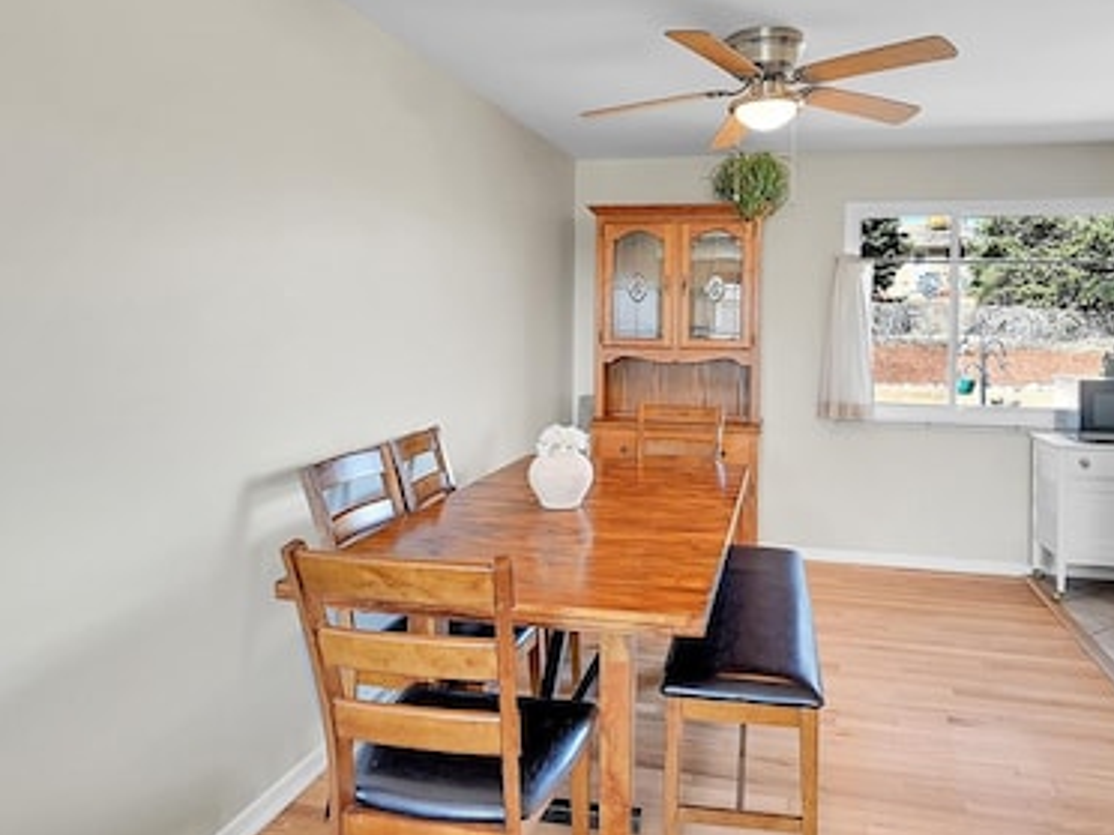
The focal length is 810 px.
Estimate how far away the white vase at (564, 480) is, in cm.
245.5
